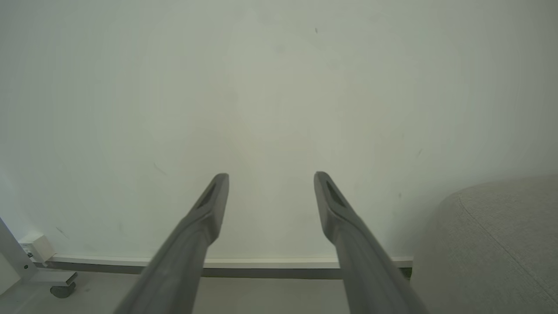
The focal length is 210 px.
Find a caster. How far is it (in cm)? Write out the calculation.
Pixel: (61, 292)
Edge pixels: (51, 293), (74, 289)
Size in the image = sqrt((74 - 51)^2 + (293 - 289)^2) = 23 px
True size: about 6.5 cm
Distance from the camera = focal length * true size / size in the image = 210 * 6.5 / 23 = 59.3 cm
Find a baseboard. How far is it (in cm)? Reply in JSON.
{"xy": [320, 263], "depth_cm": 53.3}
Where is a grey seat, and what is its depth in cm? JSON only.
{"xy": [485, 264], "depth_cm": 22.4}
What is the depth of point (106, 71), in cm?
42.5
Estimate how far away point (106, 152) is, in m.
0.505
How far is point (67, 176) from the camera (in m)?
0.555
